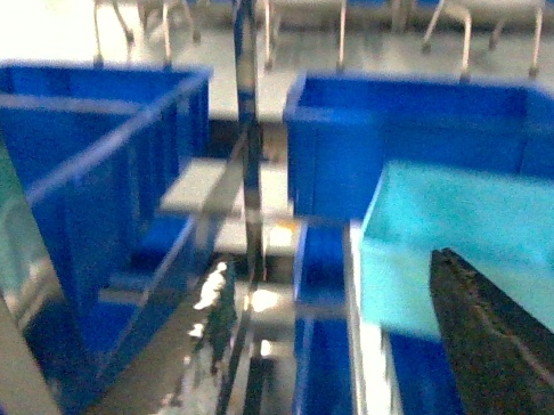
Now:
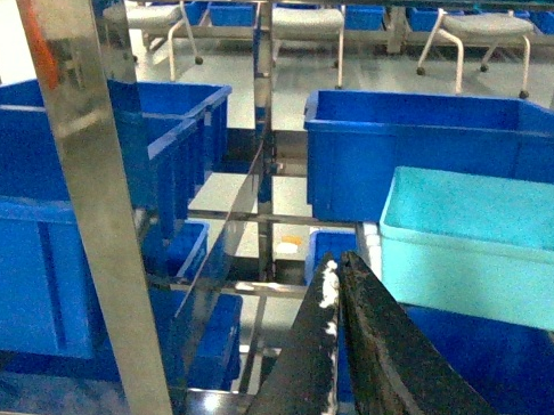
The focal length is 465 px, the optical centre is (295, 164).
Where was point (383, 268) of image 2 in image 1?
[363, 290]
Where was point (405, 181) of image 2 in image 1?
[393, 183]
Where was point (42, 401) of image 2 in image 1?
out of view
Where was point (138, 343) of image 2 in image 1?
[35, 412]
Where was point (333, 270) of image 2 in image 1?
on the gripper
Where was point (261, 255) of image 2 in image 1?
[250, 248]
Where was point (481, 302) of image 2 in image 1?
hidden
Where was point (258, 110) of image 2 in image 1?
[241, 95]
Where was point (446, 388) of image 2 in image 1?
on the gripper
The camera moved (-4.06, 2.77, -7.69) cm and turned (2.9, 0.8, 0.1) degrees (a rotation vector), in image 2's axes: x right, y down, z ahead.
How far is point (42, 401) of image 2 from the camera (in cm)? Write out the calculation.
Match in image 1: out of view, so can't triangulate
Depth by eye ≈ 40.8 cm
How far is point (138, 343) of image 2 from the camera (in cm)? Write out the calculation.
Match in image 1: (35, 412)
Lens distortion: small
Corrected for the turn = (35, 412) rotated by (-2.9, -0.8, -0.1) degrees = (19, 446)
Parallax in x = 19 - 138 = -119 px
Pixels from centre = 19 - 295 = -276 px
Depth = (focal length · move right - pixels from centre · move ahead) / parallax = (465 · (-4.06) - (-276) · (-7.69)) / (-119) = (-1887.9 - 2122.44) / (-119) = -4010.34 / (-119) = 33.7 cm
